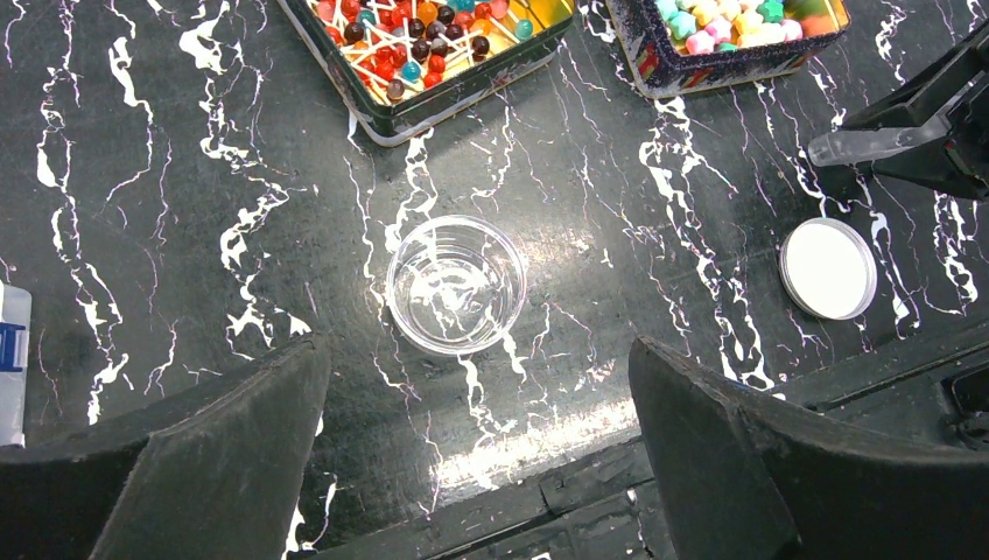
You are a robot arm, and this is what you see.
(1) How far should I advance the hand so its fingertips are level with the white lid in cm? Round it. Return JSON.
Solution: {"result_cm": 20}
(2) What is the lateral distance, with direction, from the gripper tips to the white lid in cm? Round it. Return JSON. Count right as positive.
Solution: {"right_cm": 29}
